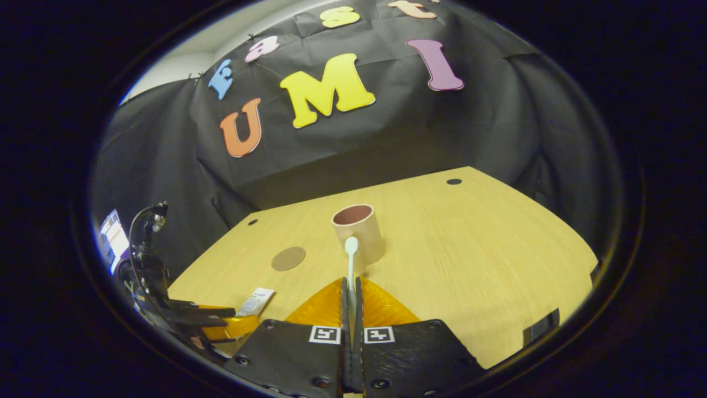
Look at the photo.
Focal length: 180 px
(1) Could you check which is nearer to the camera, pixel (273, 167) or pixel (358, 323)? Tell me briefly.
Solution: Pixel (358, 323), by the look of it.
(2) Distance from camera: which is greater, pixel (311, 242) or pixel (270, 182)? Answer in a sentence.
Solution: That's pixel (270, 182).
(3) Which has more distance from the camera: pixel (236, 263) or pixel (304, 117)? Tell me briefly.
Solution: Pixel (304, 117), by depth.
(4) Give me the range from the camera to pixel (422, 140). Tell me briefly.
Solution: Estimated at 582 mm.
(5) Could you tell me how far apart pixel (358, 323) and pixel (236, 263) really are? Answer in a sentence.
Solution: It comes to 485 mm.
